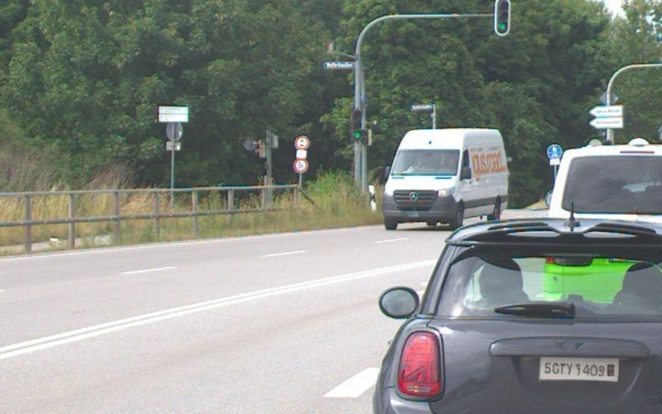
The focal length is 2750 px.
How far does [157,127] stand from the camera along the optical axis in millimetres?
77425

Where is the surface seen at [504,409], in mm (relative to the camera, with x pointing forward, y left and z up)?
(11311, -713, -831)

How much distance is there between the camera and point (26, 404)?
19.0 meters

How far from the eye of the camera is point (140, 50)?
77837 mm

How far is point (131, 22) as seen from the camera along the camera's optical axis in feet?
257

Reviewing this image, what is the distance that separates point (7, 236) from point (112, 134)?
25164 mm

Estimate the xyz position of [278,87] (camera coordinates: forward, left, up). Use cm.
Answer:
(7972, 150, 345)

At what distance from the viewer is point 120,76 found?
7873 centimetres

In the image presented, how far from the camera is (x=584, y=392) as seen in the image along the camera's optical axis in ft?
36.8

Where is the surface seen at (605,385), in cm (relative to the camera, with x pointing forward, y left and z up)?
(1120, -112, -72)

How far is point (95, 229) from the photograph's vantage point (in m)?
57.5

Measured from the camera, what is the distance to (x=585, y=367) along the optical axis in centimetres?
1115

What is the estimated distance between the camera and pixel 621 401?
11.2 metres
